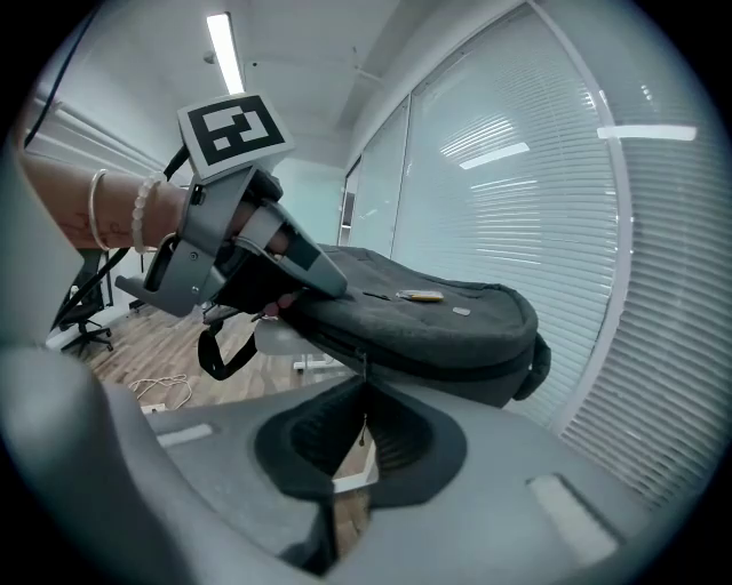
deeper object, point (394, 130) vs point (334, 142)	Point (334, 142).
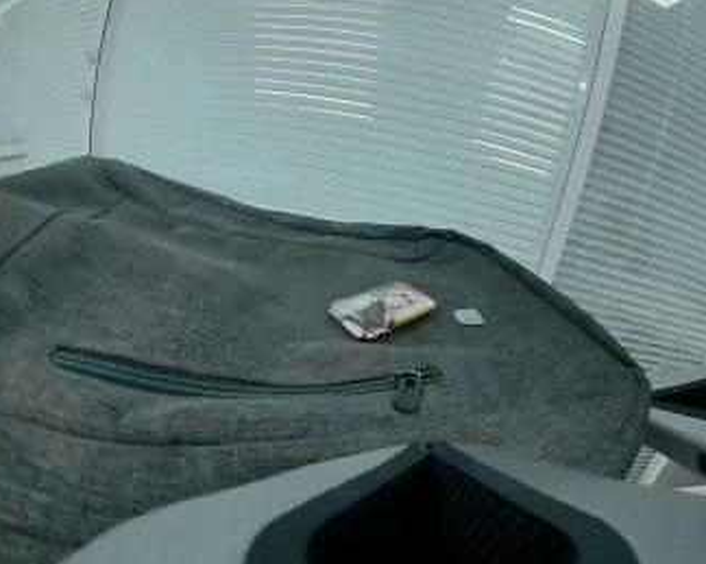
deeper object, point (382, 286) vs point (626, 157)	Point (626, 157).
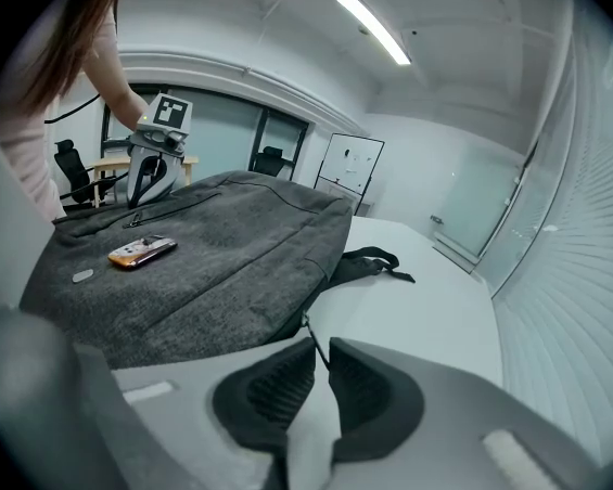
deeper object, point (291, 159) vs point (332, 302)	Point (291, 159).
